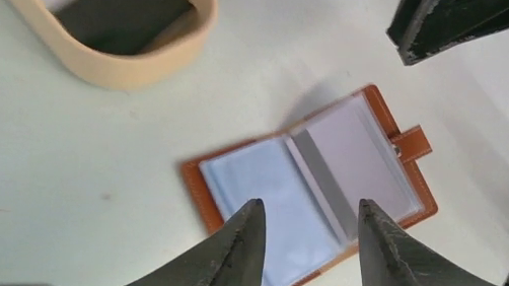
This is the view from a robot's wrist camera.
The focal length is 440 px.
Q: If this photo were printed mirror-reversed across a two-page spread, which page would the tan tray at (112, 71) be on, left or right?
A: right
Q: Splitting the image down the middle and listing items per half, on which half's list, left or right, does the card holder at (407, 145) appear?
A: right
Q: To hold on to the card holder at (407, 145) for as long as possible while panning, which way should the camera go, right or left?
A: right
